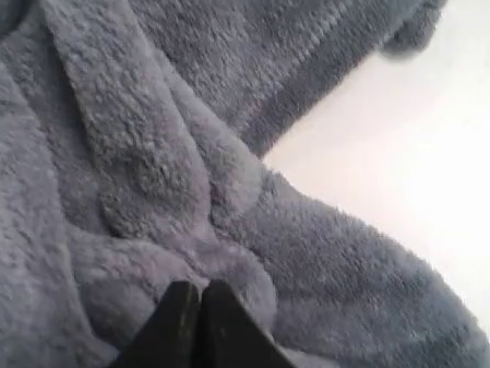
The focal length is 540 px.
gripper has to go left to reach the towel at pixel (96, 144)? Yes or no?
yes
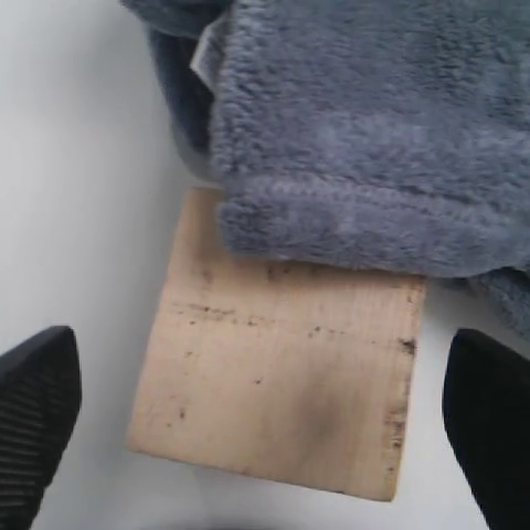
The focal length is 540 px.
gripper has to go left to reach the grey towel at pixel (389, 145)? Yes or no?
no
